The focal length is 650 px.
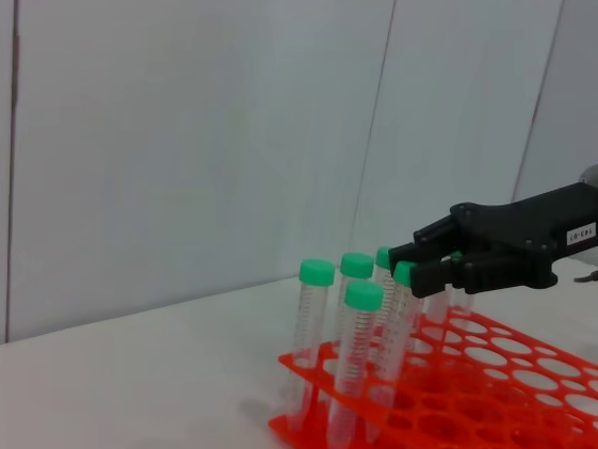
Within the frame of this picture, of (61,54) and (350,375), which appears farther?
(61,54)

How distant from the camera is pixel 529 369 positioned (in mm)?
446

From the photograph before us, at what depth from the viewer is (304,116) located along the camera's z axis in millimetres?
623

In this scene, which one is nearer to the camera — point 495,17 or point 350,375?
point 350,375

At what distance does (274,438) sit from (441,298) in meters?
0.169

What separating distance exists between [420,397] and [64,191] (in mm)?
288

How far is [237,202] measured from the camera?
23.55 inches

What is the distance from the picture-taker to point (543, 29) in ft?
2.929

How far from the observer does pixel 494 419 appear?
37.3cm

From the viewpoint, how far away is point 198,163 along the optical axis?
1.809 ft

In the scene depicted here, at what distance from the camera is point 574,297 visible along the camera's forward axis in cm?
77.6

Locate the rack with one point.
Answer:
[432,380]

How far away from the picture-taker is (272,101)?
0.587 meters

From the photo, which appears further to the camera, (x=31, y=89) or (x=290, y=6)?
(x=290, y=6)

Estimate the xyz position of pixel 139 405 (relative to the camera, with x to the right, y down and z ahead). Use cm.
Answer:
(-10.3, 11.7, 41.6)

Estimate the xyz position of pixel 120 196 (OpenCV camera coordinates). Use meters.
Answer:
(-0.140, -0.022, 0.508)

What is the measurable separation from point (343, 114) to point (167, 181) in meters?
0.214

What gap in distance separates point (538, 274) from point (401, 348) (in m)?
0.089
